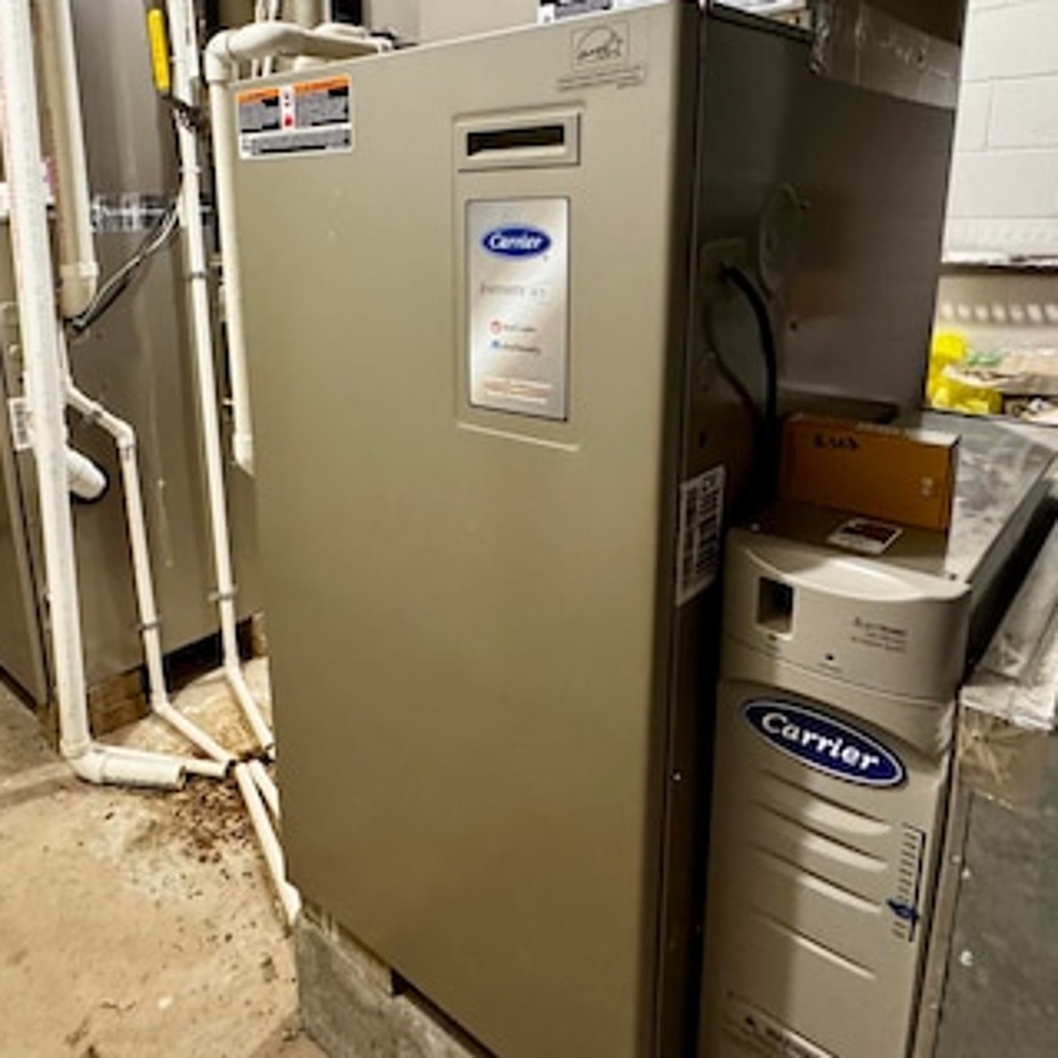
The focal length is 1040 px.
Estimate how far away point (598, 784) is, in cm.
98.1
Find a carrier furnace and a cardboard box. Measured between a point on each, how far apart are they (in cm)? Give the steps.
Carrier furnace: pixel (542, 482), depth: about 95.9 cm
Cardboard box: pixel (870, 469), depth: about 99.2 cm
Offset in the image plane: about 31.6 cm
Depth offset = 99.2 - 95.9 = 3.3 cm
Straight-line distance = sqrt(offset in the image plane^2 + depth offset^2) = sqrt(31.6^2 + 3.3^2) = 31.8 cm
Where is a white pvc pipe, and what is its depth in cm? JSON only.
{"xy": [14, 107], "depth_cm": 166.5}
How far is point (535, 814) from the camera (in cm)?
104.1
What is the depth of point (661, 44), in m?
0.823
